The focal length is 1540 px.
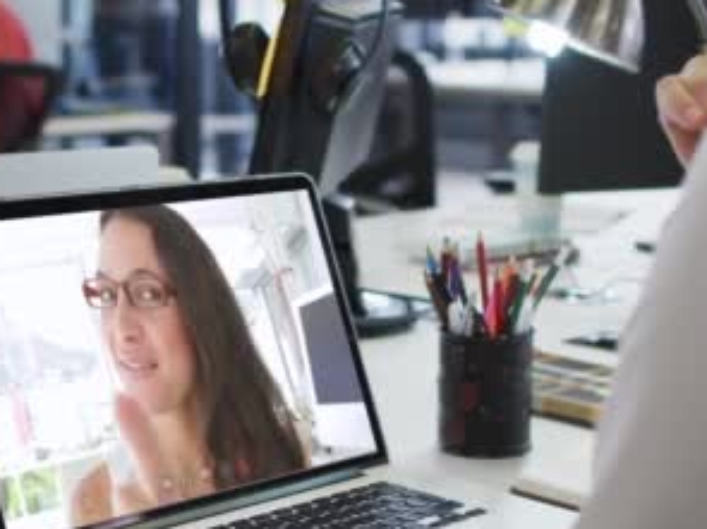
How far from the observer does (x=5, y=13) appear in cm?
398

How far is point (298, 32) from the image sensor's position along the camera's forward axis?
1.68 meters

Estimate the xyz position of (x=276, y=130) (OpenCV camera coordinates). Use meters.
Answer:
(-0.08, -0.15, 1.69)

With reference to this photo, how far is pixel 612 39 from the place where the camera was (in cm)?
164

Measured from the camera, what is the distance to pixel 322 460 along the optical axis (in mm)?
1239

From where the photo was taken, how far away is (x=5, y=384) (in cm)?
111

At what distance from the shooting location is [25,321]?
1.13 m

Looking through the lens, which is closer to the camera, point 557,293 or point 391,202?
point 557,293

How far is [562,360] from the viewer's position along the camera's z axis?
1615 mm

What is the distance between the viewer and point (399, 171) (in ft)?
10.8

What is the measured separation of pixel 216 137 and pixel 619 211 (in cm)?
410

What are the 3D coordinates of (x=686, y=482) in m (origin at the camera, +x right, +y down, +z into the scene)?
(0.14, 0.09, 0.64)

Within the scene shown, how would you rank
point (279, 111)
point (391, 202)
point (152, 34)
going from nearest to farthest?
point (279, 111), point (391, 202), point (152, 34)

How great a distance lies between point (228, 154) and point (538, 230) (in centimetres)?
441

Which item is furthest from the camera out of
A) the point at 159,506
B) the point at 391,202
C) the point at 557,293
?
the point at 391,202

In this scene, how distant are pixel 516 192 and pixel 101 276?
143cm

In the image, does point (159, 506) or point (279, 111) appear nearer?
point (159, 506)

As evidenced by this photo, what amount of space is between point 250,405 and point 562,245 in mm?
1119

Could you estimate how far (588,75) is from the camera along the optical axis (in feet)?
6.57

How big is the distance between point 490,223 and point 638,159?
474 mm

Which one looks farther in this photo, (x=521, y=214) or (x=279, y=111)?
(x=521, y=214)

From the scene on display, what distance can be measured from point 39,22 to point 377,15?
11.7 ft

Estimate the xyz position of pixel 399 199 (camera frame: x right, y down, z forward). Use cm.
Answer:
(10, -14, 327)
